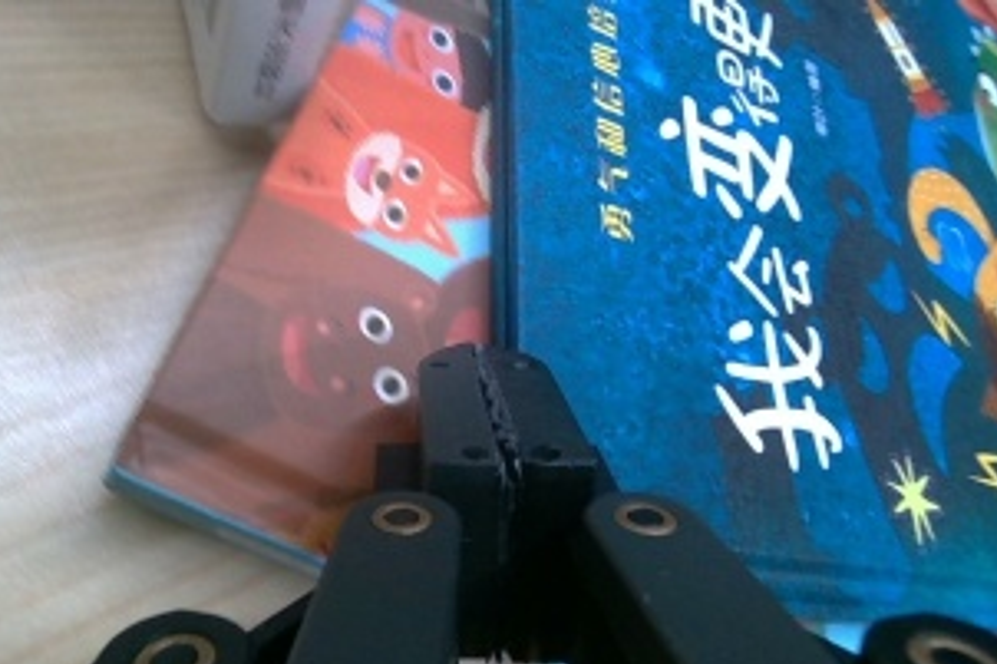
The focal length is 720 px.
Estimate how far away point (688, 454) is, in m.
0.116
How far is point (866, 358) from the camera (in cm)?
16.1
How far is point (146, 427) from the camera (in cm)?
9.2
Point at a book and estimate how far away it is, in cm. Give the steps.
Position in the image: (344, 289)
Edge pixels: (241, 218), (465, 339)
Size in the image = √((465 − 241)² + (339 − 218)²) = 255 px
Physical size ≈ 3.9 cm
Depth = focal length × physical size ÷ size in the image = 720 × 3.9 ÷ 255 = 11.0 cm
